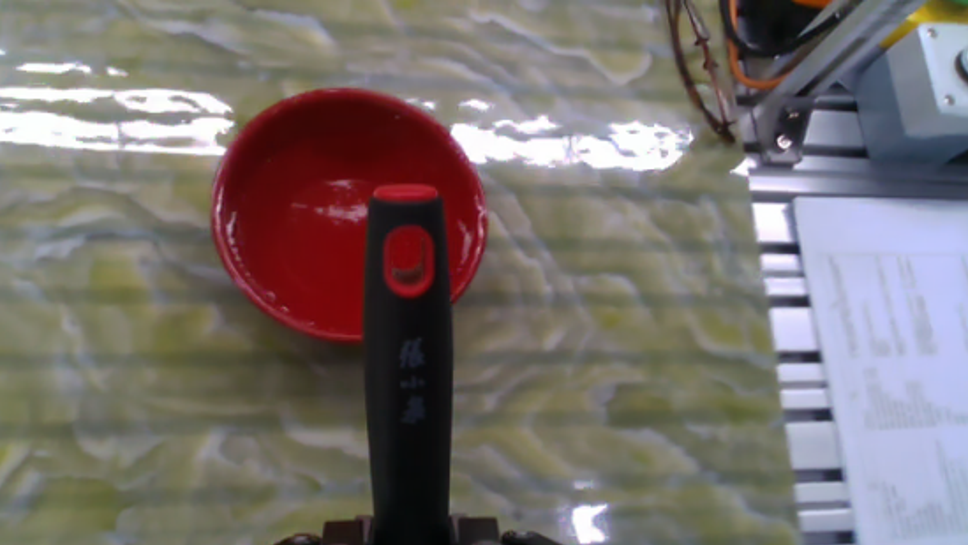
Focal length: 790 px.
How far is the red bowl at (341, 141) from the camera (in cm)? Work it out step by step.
Physical size: about 16.1 cm
Opposite edges: (223, 262), (466, 158)
Size in the image = sqrt((466 - 223)^2 + (262 - 158)^2) = 264 px
Depth = focal length * physical size / size in the image = 790 * 16.1 / 264 = 48.2 cm
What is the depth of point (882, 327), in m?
0.568
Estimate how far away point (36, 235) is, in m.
0.484
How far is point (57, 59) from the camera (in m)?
0.519
